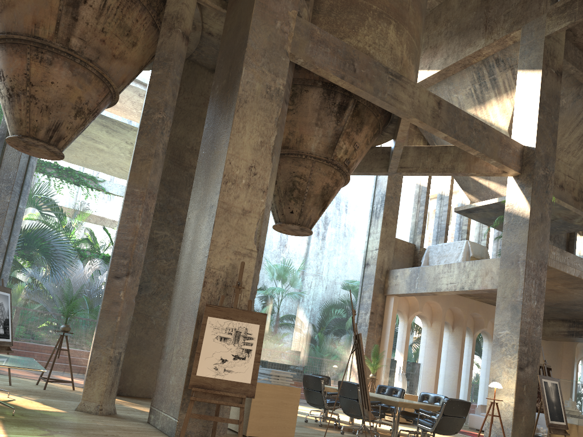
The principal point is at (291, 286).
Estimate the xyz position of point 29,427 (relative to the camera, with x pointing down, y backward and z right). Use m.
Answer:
(1.43, -5.06, -2.65)

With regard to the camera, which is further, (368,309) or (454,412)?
(368,309)

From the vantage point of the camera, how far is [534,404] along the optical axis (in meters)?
9.97

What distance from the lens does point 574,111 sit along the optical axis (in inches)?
524

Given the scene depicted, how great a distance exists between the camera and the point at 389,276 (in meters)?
14.1

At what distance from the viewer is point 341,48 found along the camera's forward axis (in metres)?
8.21

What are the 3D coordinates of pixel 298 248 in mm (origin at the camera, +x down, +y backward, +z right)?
(-4133, -55592, 727)

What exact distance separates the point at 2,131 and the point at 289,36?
3309 cm

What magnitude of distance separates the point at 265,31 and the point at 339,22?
8.80 ft

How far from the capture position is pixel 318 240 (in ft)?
186

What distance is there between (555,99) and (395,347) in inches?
1844

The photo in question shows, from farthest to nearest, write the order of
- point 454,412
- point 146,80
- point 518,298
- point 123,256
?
1. point 146,80
2. point 518,298
3. point 454,412
4. point 123,256

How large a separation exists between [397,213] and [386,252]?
1237mm

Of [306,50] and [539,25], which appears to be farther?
[539,25]

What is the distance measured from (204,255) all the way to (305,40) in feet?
13.6

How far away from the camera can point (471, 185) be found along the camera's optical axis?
14624mm

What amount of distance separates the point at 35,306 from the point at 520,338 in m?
37.8

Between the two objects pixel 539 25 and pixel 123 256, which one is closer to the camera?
pixel 123 256

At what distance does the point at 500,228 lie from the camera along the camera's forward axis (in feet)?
51.3

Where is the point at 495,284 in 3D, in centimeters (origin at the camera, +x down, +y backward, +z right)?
(-3, -1104, 449)

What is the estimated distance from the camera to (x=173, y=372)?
19.8ft

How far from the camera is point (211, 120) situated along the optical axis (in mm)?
6881

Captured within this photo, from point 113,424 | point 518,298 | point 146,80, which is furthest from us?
point 146,80
